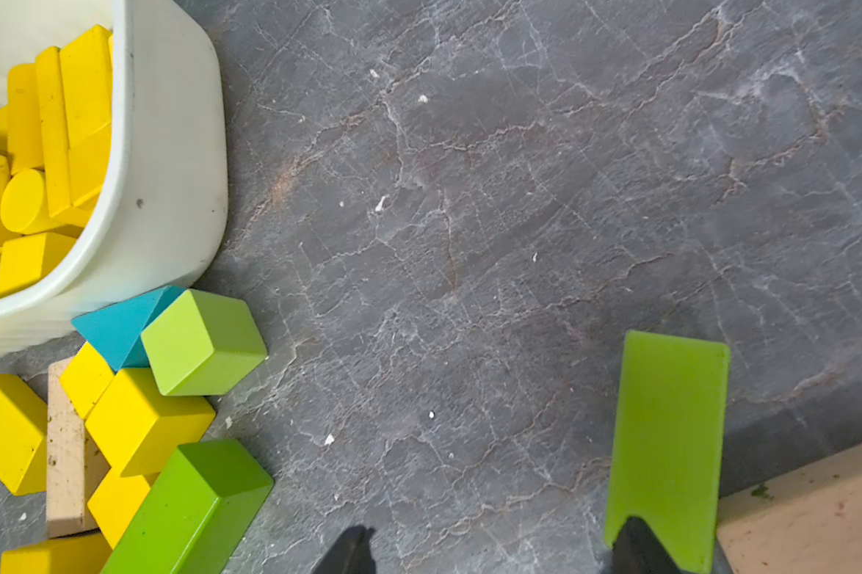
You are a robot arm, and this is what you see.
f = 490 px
Sweeping across the picture rightward, which of the pale blue block located at x=114, y=324 or the green block located at x=668, y=446 gets touched last?
=> the green block
After swapping the pale blue block located at x=114, y=324 with the green block located at x=668, y=446, is the pale blue block located at x=114, y=324 on the left or right side of the green block located at x=668, y=446, as seen by the camera?
=> right
If a cord tied at the lens exactly reached the green block located at x=668, y=446, would it be too short for the pale blue block located at x=114, y=324?
=> yes
If this image loads line by line from the bottom up, which of the pale blue block located at x=114, y=324 or the green block located at x=668, y=446 appears on screen first?
=> the green block
A graduated filter darkens the photo progressively toward its bottom edge. Which of the pale blue block located at x=114, y=324 or the green block located at x=668, y=446 gets darkened more?
=> the green block
Suppose a lens blur is added that grows stronger with distance from the camera. Which of the green block located at x=668, y=446 or the pale blue block located at x=114, y=324 would be more blurred?
=> the pale blue block
